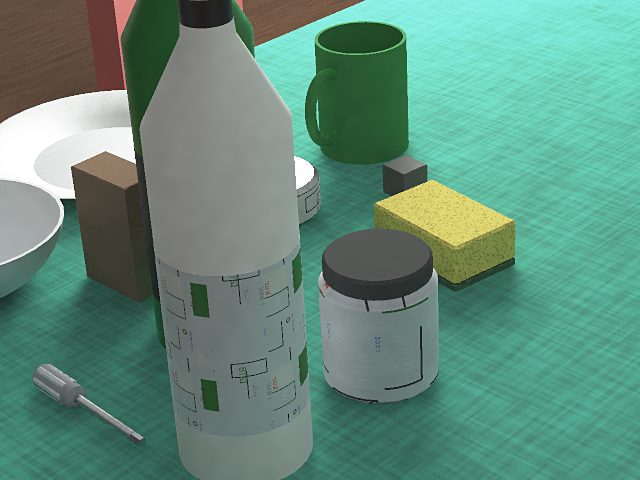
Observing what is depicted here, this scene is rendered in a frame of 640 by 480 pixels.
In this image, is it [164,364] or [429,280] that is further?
[164,364]

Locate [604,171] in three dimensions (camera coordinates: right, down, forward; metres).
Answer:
(0.249, -0.060, 1.262)

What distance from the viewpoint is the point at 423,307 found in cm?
94.6

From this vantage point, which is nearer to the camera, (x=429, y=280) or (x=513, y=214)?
(x=429, y=280)

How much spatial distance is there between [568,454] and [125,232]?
0.373 metres

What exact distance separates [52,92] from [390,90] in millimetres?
2062

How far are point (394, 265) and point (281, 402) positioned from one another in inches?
4.91

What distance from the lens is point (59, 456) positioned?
94.4 cm

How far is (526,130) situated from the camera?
4.406 ft

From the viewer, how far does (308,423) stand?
922 millimetres

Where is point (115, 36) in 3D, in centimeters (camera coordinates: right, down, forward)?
(-37.1, -36.9, 261.4)

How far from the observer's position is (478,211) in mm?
1127

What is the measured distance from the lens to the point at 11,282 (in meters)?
1.085

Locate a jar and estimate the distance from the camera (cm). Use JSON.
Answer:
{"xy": [379, 316], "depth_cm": 93.5}

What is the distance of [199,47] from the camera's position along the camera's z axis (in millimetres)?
792

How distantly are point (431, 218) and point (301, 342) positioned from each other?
26.5cm

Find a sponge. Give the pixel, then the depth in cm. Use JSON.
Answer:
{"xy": [452, 232], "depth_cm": 110.0}

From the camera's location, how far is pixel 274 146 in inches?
31.85

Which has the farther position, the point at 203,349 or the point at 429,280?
the point at 429,280
